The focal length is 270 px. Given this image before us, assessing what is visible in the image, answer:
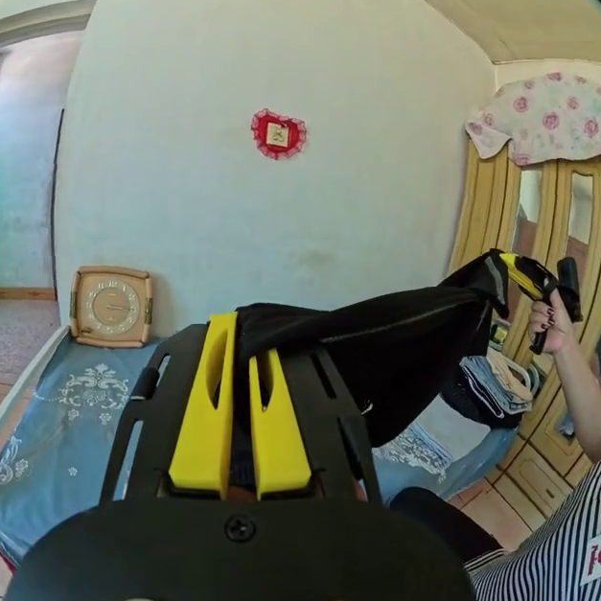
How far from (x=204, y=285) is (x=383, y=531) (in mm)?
1286

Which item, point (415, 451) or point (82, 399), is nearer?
point (82, 399)

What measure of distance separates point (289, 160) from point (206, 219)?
49.2cm

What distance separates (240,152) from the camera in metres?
1.120

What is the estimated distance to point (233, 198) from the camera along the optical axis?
1.172m

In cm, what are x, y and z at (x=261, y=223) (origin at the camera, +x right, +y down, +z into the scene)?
(-17.9, -36.9, 126.1)

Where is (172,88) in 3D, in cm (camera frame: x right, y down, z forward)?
(-50.3, -96.2, 89.6)

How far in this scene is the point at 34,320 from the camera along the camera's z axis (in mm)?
1732

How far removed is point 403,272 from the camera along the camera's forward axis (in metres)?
1.704

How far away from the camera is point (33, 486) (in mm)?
337

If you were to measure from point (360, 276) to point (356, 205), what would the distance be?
40.1 centimetres

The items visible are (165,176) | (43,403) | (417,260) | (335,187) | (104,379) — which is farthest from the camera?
(417,260)

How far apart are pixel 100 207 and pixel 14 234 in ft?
7.350

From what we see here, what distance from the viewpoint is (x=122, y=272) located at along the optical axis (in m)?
1.021

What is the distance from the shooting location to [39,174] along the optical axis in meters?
1.660

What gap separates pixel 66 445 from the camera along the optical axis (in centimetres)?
50.2

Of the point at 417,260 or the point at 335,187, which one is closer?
the point at 335,187

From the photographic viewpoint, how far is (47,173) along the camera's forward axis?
169.3 centimetres

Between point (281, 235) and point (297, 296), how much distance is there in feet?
1.106

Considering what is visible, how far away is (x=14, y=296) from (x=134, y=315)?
8.908 ft

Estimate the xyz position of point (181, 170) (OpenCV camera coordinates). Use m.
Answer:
(-0.495, -0.589, 1.038)

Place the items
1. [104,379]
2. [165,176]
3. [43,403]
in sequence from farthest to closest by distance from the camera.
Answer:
1. [165,176]
2. [104,379]
3. [43,403]

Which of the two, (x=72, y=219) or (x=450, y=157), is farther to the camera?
(x=450, y=157)
